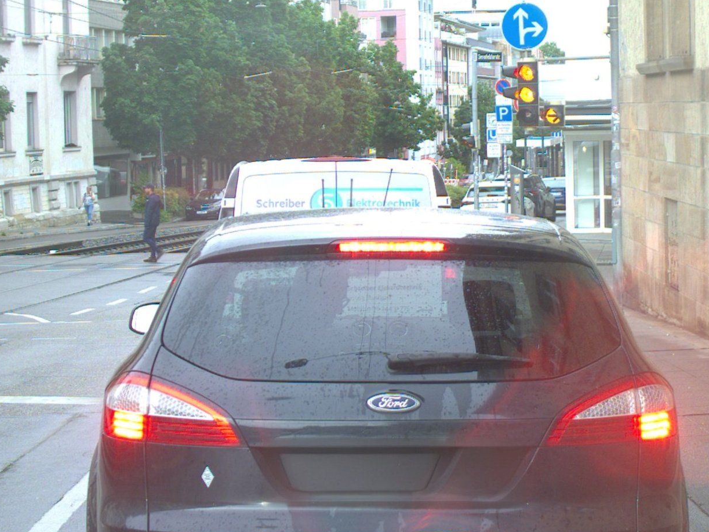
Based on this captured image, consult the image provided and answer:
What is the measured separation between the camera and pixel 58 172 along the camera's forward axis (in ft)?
255

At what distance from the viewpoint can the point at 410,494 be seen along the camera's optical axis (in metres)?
5.22

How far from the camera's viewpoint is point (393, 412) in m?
5.26

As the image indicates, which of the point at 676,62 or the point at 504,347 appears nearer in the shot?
the point at 504,347

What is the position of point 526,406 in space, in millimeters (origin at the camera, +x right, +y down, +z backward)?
(460, 374, -5318)

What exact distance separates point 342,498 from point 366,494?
7 centimetres

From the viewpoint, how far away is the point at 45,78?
7643cm

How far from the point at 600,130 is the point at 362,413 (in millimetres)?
37234

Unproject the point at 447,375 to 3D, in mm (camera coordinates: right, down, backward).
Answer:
(246, 288, -5273)

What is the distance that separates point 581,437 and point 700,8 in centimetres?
1558

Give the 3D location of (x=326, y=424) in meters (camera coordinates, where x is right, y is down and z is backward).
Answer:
(-0.07, 0.42, -5.25)

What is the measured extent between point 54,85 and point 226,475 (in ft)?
241

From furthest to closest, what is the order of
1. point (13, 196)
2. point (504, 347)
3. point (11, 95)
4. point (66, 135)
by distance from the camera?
point (66, 135) > point (13, 196) > point (11, 95) > point (504, 347)

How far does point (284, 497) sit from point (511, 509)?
0.60 meters

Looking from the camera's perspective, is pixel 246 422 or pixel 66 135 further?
pixel 66 135

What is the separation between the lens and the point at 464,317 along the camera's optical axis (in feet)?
17.5

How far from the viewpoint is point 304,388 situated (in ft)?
17.5

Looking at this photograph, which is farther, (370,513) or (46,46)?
(46,46)

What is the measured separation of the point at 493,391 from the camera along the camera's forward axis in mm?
5237

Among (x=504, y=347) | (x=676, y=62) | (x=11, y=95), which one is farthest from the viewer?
(x=11, y=95)

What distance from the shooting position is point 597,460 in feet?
17.5

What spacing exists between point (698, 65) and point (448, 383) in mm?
14364

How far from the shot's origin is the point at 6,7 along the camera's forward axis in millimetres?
72357
